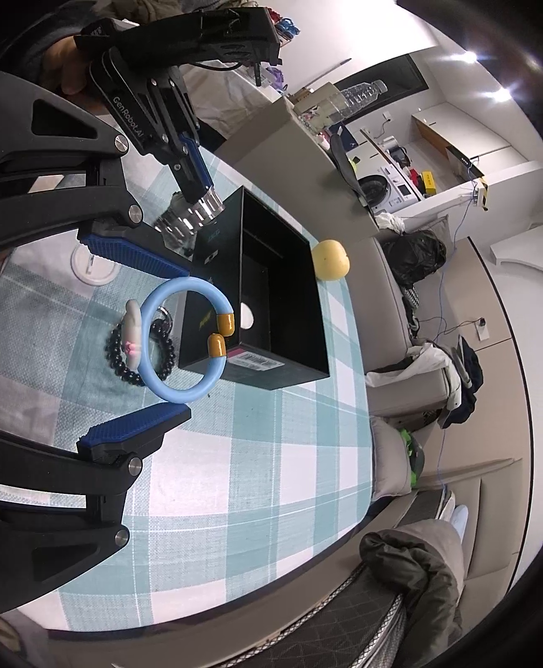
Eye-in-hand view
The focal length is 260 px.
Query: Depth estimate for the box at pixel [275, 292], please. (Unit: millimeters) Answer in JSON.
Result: {"result_mm": 313}
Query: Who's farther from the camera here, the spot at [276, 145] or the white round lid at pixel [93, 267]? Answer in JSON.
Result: {"result": "spot at [276, 145]"}
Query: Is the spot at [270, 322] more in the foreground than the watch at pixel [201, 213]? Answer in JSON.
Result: {"result": false}
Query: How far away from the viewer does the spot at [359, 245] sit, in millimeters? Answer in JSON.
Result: {"result_mm": 1564}
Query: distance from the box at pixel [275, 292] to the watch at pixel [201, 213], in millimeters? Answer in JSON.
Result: {"result_mm": 158}
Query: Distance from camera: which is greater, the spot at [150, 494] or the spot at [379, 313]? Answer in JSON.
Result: {"result": "spot at [379, 313]"}
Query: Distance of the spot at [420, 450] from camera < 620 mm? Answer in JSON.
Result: {"result": false}
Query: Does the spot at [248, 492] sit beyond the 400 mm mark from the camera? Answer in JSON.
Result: {"result": false}
